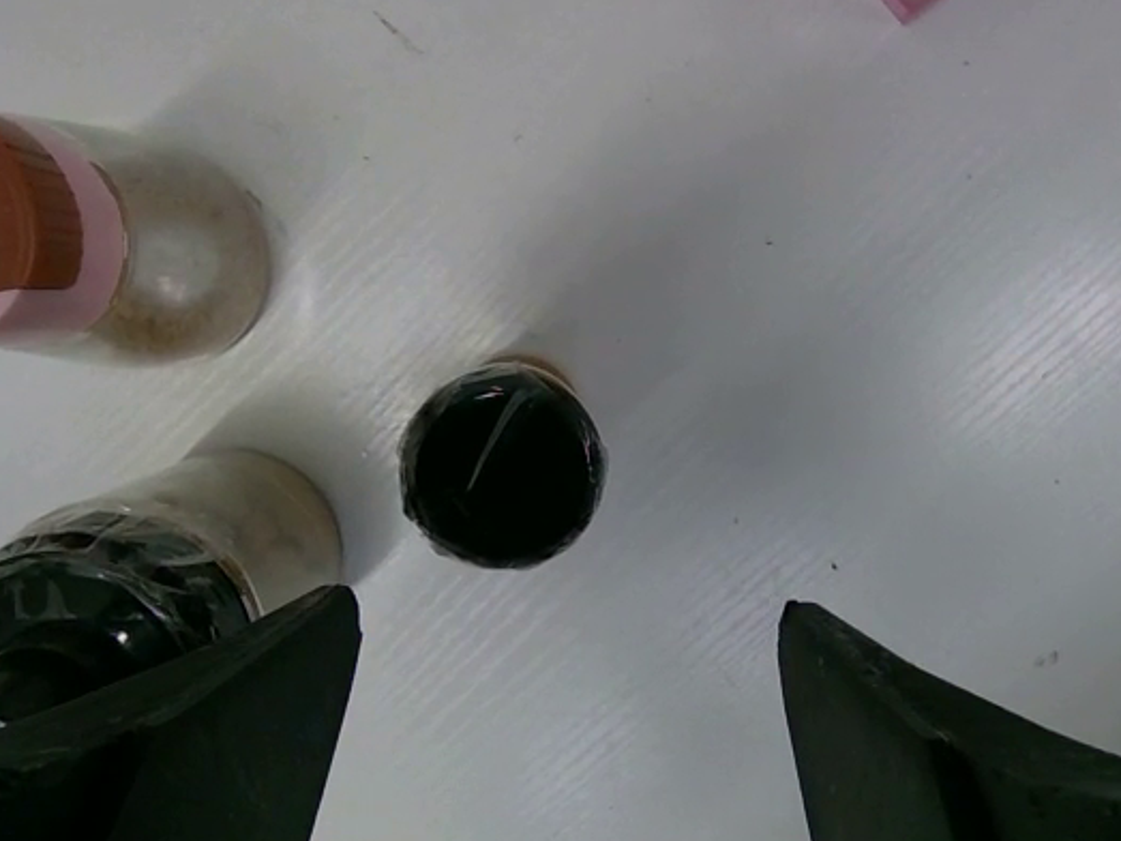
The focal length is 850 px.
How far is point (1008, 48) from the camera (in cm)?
25.1
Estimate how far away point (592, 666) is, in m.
0.288
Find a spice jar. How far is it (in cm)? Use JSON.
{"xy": [67, 239], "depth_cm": 16.0}
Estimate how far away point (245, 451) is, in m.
0.264
